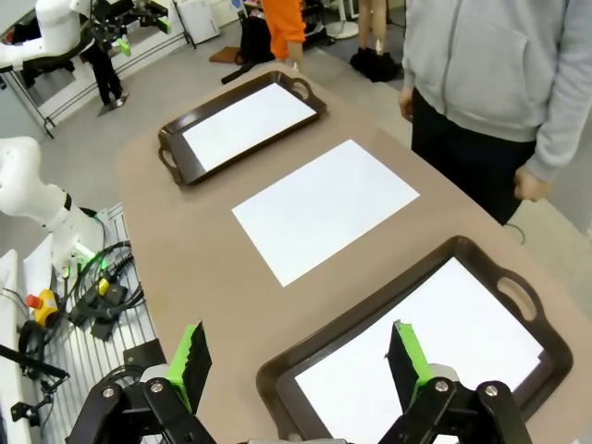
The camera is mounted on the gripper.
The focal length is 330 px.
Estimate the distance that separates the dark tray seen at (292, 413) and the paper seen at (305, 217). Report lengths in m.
The distance is about 0.335 meters.
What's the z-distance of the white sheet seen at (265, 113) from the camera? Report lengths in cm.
It's roughly 80.7 centimeters from the lens.
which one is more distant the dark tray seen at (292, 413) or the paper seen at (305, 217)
The more distant is the paper.
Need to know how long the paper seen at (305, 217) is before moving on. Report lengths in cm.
My estimate is 29.3 centimeters.
